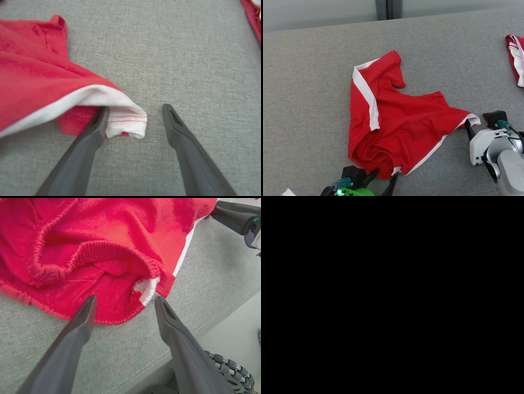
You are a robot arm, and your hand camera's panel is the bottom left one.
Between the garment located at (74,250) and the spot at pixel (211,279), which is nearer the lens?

garment located at (74,250)

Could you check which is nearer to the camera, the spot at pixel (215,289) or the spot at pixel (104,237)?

spot at pixel (104,237)

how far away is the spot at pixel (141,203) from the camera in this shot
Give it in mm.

137

